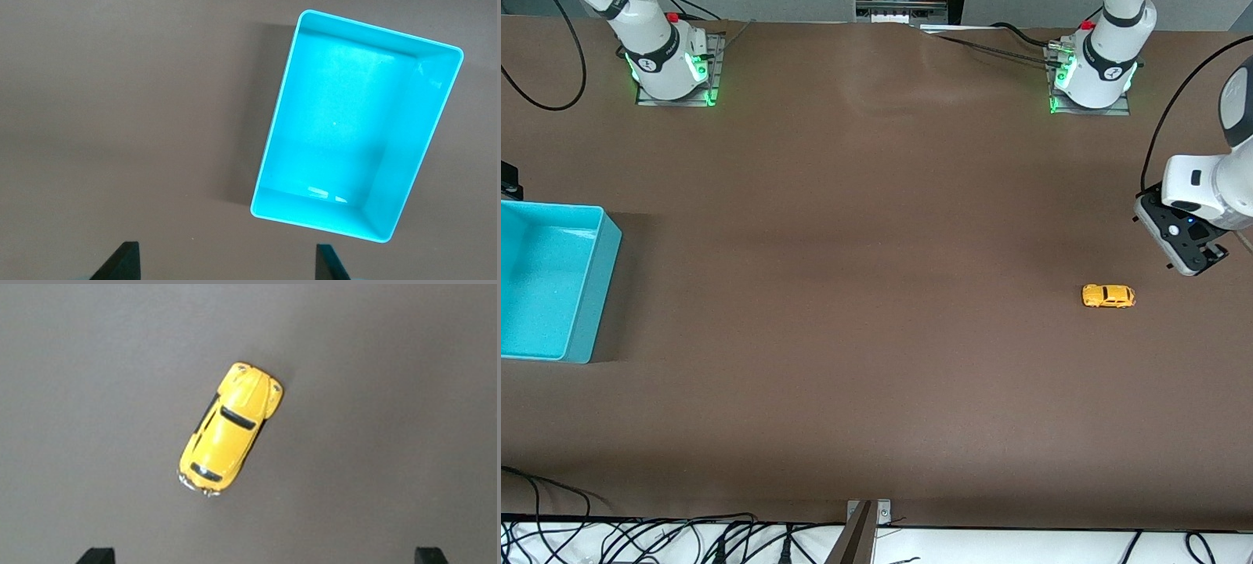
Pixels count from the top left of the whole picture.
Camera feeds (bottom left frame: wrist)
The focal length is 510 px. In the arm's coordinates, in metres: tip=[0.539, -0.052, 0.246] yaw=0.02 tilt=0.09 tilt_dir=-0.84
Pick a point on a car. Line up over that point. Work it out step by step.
Car: pixel (229, 430)
Going straight down, the gripper lands at: (265, 398)
Error right in the image ≈ -0.028 m
Error up in the image ≈ -0.021 m
Image right, in the arm's axes = (cos(yaw), sin(yaw)) = (cos(0.02), sin(0.02)) = (1.000, 0.020)
Image up, in the arm's axes = (-sin(yaw), cos(yaw)) = (-0.020, 1.000)
Move = error right × image right + error up × image up = -0.028 × (1.000, 0.020) + (-0.021) × (-0.020, 1.000) = (-0.028, -0.022) m
New position = tip + move = (0.539, -0.052) + (-0.028, -0.022) = (0.511, -0.074) m
Length of the move = √((-0.028)² + (-0.022)²) = 0.036 m
Lined up to begin with (within 0.02 m)? 0.036 ≥ 0.02, so no
